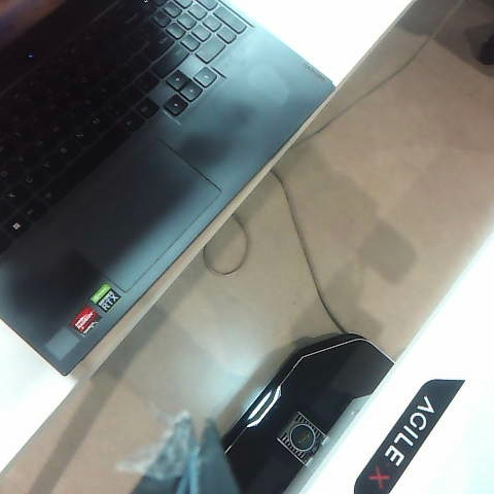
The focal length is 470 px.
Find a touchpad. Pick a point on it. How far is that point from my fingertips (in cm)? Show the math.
Where the fingertips would meet: at (194, 435), depth ≈ 9.5 cm
Touchpad: at (152, 198), depth ≈ 40.2 cm
Ahead = object depth - fingertip depth = 40.2 - 9.5 = 30.7 cm
Right of the fingertips ≈ -6.6 cm
Down from the fingertips ≈ -8.1 cm
Total distance = √(ahead² + right² + down²) = √(30.7² + (-6.6)² + (-8.1)²) = 32.4 cm
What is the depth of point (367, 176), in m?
1.300
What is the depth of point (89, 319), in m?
0.368
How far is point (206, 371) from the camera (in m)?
1.111
